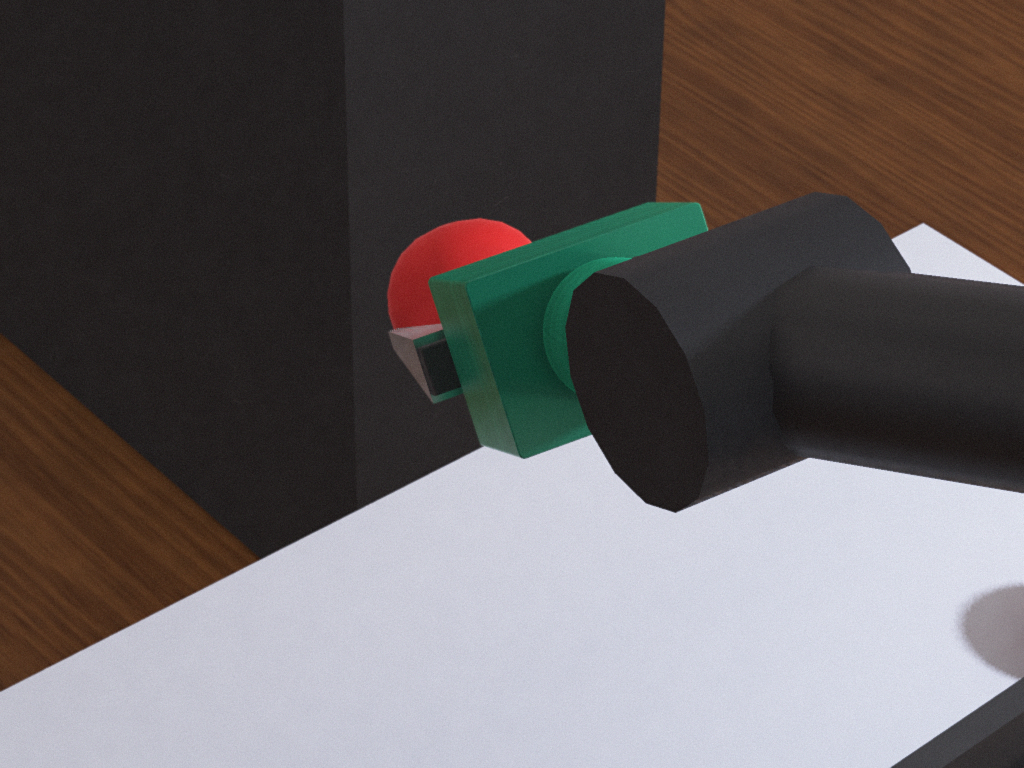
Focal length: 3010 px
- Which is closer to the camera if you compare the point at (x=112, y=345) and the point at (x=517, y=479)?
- In this photo, of the point at (x=112, y=345) and the point at (x=517, y=479), the one closer to the camera is the point at (x=517, y=479).
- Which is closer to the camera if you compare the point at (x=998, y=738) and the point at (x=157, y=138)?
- In this photo, of the point at (x=998, y=738) and the point at (x=157, y=138), the one closer to the camera is the point at (x=998, y=738).
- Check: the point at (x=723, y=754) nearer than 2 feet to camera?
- No.
